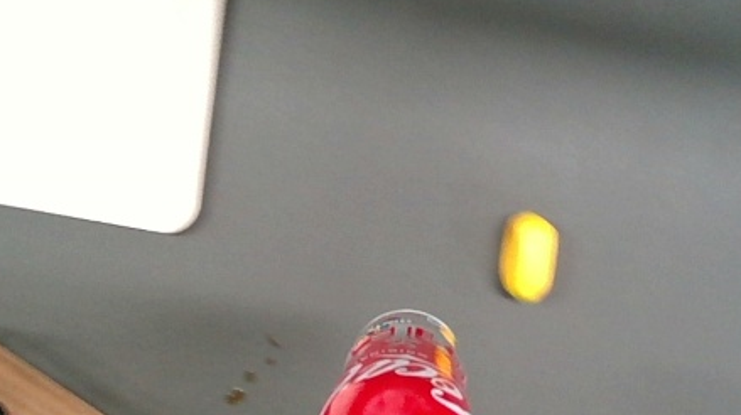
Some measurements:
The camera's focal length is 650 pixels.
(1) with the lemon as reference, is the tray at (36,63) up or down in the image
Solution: up
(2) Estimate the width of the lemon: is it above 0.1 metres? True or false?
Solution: False.
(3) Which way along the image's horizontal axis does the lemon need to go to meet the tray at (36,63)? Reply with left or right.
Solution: left
